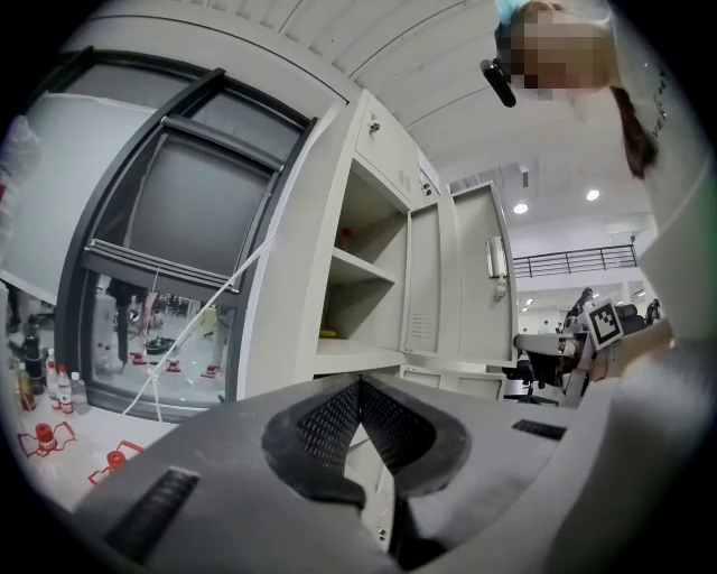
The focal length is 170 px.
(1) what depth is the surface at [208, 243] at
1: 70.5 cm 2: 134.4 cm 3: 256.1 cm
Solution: 1: 70.5 cm
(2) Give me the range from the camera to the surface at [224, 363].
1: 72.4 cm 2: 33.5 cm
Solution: 1: 72.4 cm
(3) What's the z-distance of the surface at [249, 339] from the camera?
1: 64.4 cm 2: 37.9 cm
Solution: 1: 64.4 cm
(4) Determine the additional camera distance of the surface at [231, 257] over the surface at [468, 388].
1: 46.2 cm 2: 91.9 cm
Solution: 1: 46.2 cm
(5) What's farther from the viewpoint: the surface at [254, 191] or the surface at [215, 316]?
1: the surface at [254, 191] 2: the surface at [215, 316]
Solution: 1: the surface at [254, 191]
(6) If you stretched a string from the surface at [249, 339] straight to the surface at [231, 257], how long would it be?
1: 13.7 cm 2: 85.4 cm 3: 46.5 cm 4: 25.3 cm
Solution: 3: 46.5 cm
